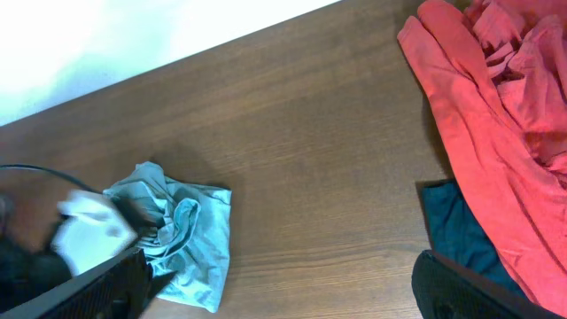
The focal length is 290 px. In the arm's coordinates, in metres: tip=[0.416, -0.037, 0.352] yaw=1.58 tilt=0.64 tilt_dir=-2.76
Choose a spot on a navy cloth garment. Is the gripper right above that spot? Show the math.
Navy cloth garment: at (462, 243)
Spot straight below the gripper: (343, 220)
Offset right in the picture ≈ 0.156 m
Offset up in the picture ≈ -0.027 m
Picture right, in the arm's axes = (cos(yaw), sin(yaw)) = (cos(1.58), sin(1.58)) = (-0.009, 1.000)
Picture up, in the arm's axes = (-sin(yaw), cos(yaw)) = (-1.000, -0.009)
Move = offset right × picture right + offset up × picture up = 0.156 × (-0.009, 1.000) + (-0.027) × (-1.000, -0.009) = (0.026, 0.156) m
Goal = tip + move = (0.416, -0.037) + (0.026, 0.156) = (0.442, 0.119) m
Distance to move = √(0.026² + 0.156²) = 0.158 m
Lined up (within 0.02 m)? 0.158 ≥ 0.02, so no
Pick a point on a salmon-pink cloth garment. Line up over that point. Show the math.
Salmon-pink cloth garment: at (485, 53)
Spot straight below the gripper: (343, 220)
Offset right in the picture ≈ 0.198 m
Offset up in the picture ≈ 0.226 m
Picture right, in the arm's axes = (cos(yaw), sin(yaw)) = (cos(1.58), sin(1.58)) = (-0.009, 1.000)
Picture up, in the arm's axes = (-sin(yaw), cos(yaw)) = (-1.000, -0.009)
Move = offset right × picture right + offset up × picture up = 0.198 × (-0.009, 1.000) + 0.226 × (-1.000, -0.009) = (-0.228, 0.196) m
Goal = tip + move = (0.416, -0.037) + (-0.228, 0.196) = (0.188, 0.159) m
Distance to move = √((-0.228)² + 0.196²) = 0.301 m
Lined up already (within 0.02 m)? 0.301 ≥ 0.02, so no
